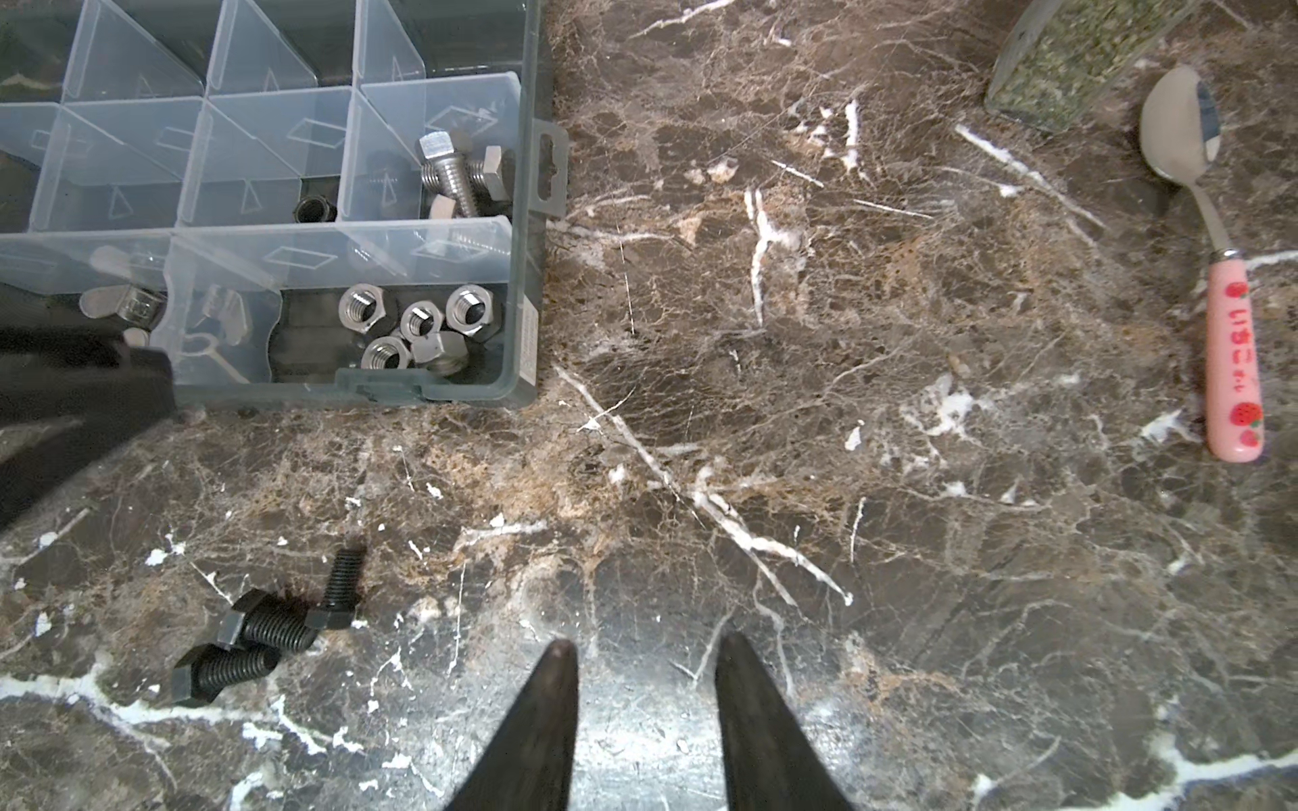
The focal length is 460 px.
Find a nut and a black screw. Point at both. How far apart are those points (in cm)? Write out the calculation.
Nut: at (367, 305), depth ≈ 24.3 cm
Black screw: at (330, 615), depth ≈ 20.2 cm
Gap across the image ≈ 13.6 cm
Depth gap = 24.3 − 20.2 = 4.1 cm
Total distance = √(gap across the image² + depth gap²) = √(13.6² + 4.1²) = 14.2 cm
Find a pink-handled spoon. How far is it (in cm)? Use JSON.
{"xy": [1178, 116], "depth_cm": 22.0}
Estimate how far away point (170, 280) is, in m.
0.192
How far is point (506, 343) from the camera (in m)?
0.183
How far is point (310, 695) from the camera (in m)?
0.213
